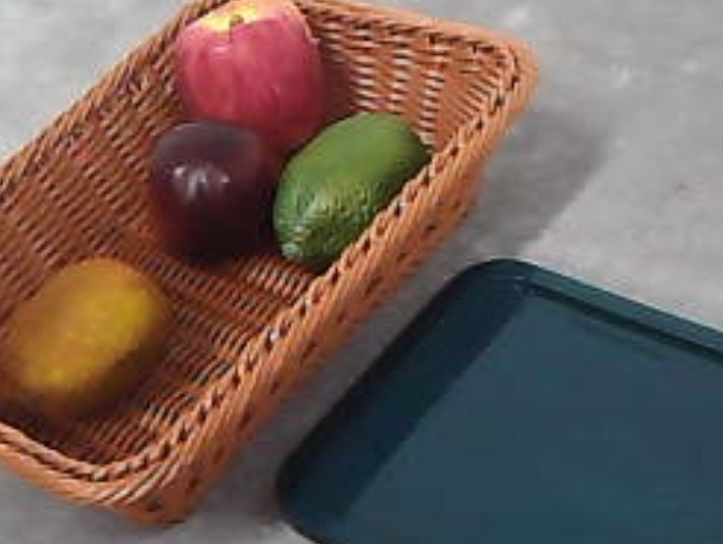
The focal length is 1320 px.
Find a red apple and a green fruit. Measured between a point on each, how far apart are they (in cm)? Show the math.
Red apple: at (245, 54), depth ~ 59.5 cm
Green fruit: at (345, 177), depth ~ 55.0 cm
Difference across the image ~ 7.8 cm
Depth difference = 59.5 - 55.0 = 4.5 cm
Straight-line distance = sqrt(difference across the image**2 + depth difference**2) = sqrt(7.8**2 + 4.5**2) = 9.0 cm
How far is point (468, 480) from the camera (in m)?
0.509
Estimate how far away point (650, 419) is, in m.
0.510
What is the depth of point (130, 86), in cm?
62.4
